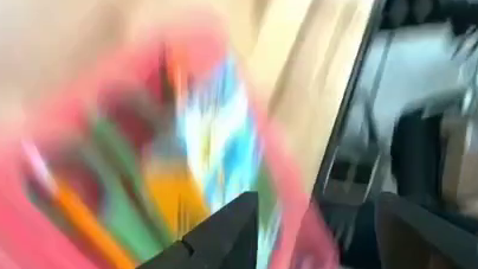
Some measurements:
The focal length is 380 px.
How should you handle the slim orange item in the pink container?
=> Grip it gently and lift it straight out so you don't snag the items beside it.
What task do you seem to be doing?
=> You seem to be picking an item out of a container or putting one into it.
Which one, up or down in the camera frame, makes the tool point straight at the spot at (49, 223)?
=> Down.
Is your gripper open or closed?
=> It looks open.
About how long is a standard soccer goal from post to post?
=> About 7.3 metres
tcp to the spot at (49, 223) along the approach axis, how far
=> 5.6 cm.
Need the left-right offset of the spot at (49, 223) wrt the fingertips.
=> 12.1 cm to the left.
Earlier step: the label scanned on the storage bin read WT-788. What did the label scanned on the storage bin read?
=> The label on the storage bin read WT-788.
